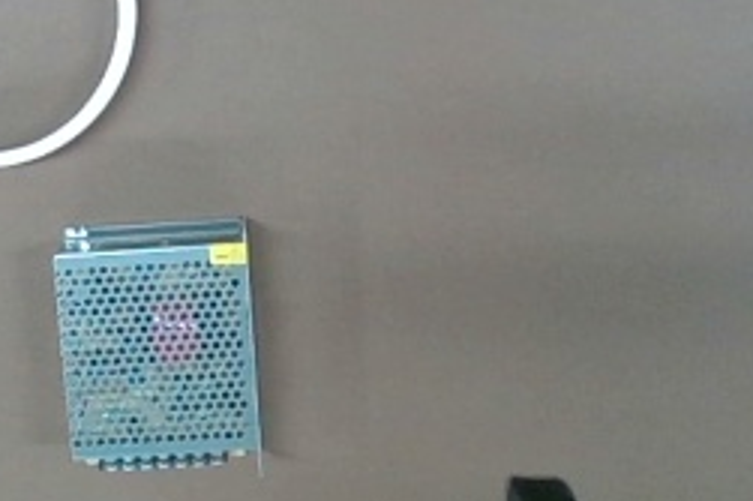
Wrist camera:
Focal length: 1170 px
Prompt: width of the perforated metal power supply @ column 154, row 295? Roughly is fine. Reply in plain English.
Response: The width of the perforated metal power supply @ column 154, row 295 is 10 centimeters.

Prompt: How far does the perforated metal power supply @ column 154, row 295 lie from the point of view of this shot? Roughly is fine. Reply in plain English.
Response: The distance between the lens and the perforated metal power supply @ column 154, row 295 is 59 centimeters.

